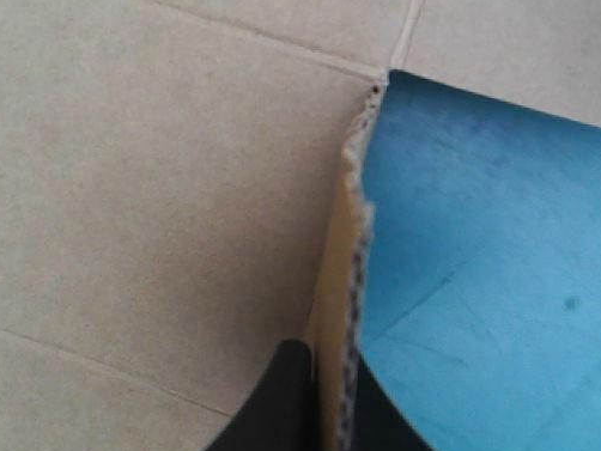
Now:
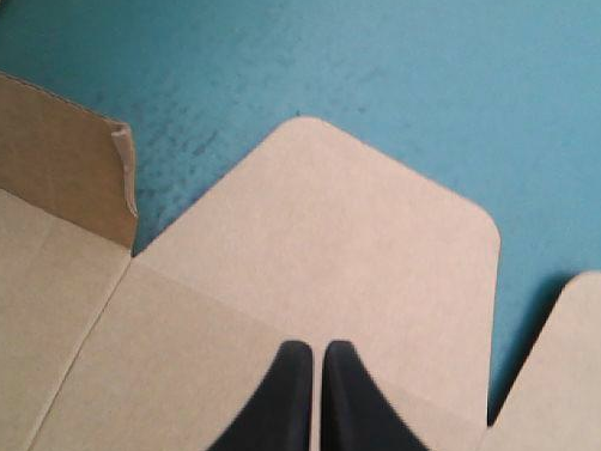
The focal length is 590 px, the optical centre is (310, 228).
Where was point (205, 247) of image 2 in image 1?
out of view
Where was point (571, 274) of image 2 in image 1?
out of view
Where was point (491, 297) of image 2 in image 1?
out of view
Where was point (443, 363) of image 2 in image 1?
out of view
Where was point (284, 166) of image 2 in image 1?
out of view
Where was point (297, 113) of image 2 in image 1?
out of view
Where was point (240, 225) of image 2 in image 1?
out of view
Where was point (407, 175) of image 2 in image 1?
out of view
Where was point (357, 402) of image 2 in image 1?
on the gripper
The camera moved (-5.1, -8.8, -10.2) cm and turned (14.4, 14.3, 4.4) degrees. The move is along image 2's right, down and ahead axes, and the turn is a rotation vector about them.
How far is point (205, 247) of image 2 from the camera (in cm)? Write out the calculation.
In image 1: out of view, so can't triangulate
Depth by eye ≈ 26.5 cm
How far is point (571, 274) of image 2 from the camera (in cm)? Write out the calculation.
In image 1: out of view, so can't triangulate
Depth by eye ≈ 30.4 cm
